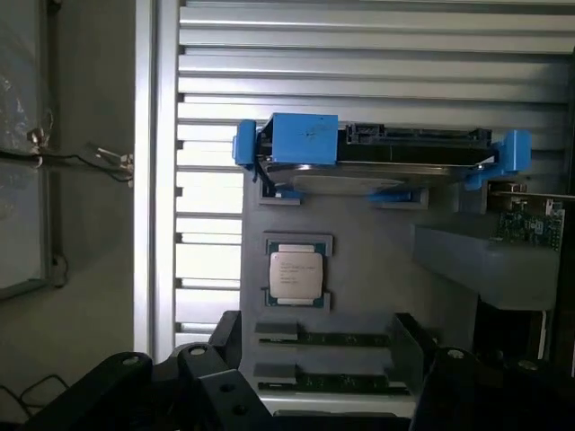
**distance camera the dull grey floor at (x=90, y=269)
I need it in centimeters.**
approximately 114.0 cm

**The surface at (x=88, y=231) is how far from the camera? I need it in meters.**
approximately 1.133 m

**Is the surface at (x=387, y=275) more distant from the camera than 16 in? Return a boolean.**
false

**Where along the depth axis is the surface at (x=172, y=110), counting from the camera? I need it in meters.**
approximately 0.302 m

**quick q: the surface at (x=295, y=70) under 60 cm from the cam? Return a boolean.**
true

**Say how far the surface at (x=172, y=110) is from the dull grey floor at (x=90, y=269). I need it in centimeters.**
approximately 103.0 cm

